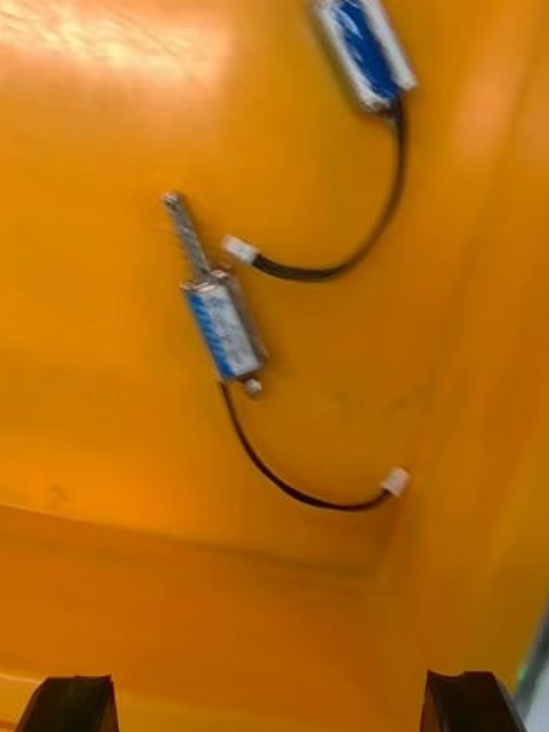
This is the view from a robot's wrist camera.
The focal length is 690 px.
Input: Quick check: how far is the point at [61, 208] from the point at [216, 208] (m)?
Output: roughly 0.04 m
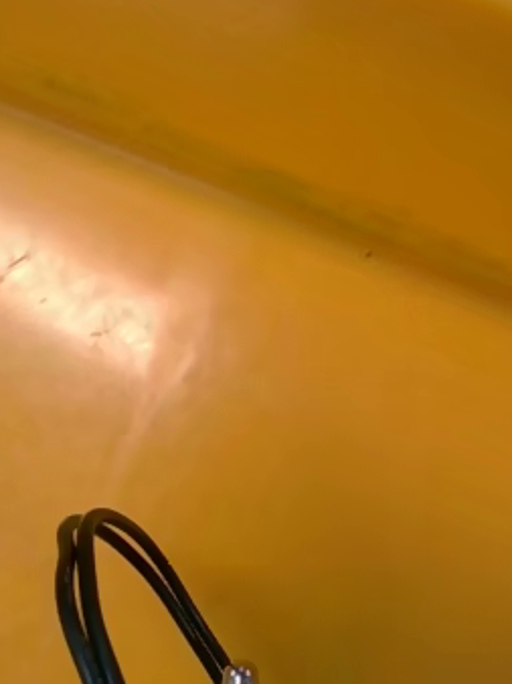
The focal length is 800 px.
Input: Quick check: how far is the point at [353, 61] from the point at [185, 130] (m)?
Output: roughly 0.04 m
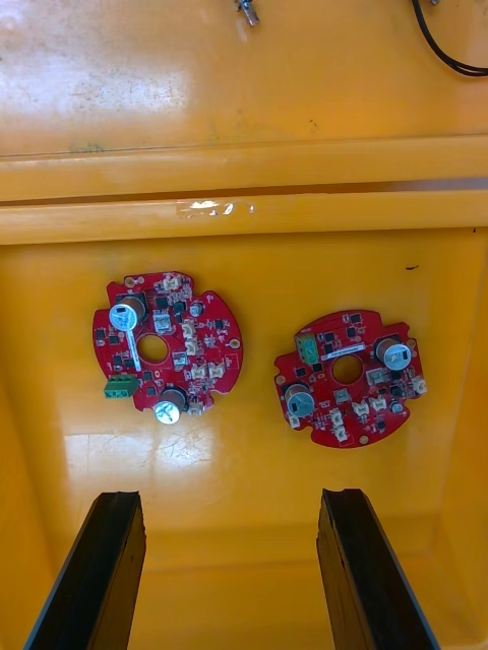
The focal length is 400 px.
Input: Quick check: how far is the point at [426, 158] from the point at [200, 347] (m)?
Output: roughly 0.15 m
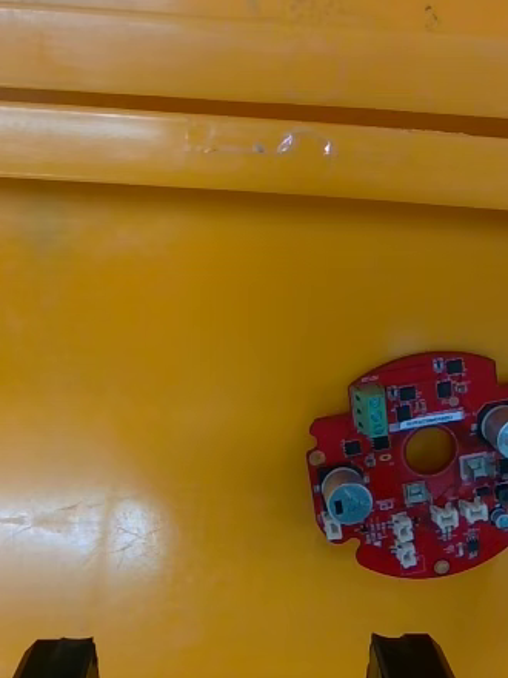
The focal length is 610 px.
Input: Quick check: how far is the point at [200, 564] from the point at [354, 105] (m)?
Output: roughly 0.19 m
